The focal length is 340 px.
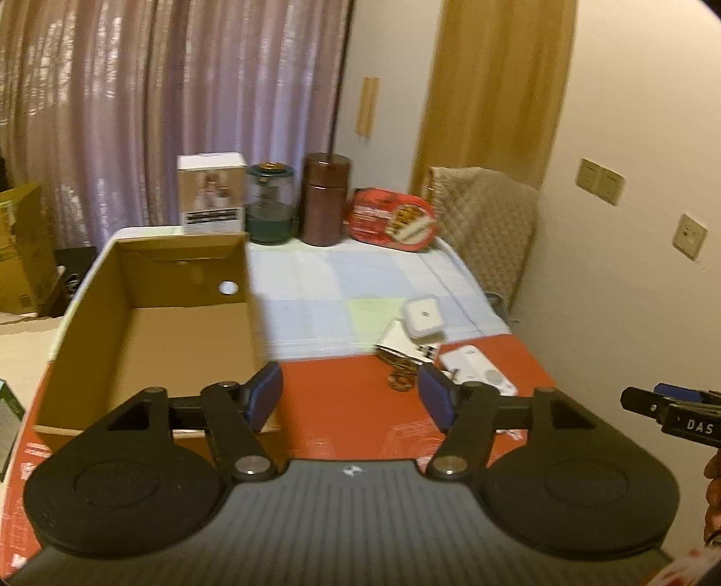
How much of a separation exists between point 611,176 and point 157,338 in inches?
44.75

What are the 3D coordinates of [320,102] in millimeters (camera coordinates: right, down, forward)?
(-148, -852, 1393)

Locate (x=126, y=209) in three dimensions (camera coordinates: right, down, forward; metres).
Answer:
(-1.121, -0.384, 1.368)

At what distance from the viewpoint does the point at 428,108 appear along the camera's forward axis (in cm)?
74.3

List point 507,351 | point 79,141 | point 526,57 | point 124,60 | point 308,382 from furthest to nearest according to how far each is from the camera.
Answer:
point 79,141, point 124,60, point 526,57, point 507,351, point 308,382

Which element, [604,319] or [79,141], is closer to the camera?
[604,319]

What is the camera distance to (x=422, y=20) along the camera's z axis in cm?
68.2

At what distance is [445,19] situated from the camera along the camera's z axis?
61.0cm

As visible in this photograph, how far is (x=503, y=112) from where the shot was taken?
31.40 inches

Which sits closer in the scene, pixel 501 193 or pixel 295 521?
pixel 295 521

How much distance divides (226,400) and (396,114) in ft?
3.215

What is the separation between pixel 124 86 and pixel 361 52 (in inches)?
41.39

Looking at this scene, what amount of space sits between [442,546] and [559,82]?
119.8cm

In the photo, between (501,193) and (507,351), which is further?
(501,193)

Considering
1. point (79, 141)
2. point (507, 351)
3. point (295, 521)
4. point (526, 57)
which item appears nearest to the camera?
point (295, 521)

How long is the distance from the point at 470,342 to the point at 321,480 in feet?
1.731

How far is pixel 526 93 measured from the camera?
2.550ft

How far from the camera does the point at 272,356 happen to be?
455mm

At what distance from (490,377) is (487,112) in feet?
2.348

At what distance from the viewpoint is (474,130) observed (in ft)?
2.650

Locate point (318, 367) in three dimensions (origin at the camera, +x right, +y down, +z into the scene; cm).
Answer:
(-4.6, 11.1, 45.3)

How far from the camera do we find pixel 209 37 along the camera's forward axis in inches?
42.05

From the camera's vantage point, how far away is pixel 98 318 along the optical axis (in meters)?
0.339
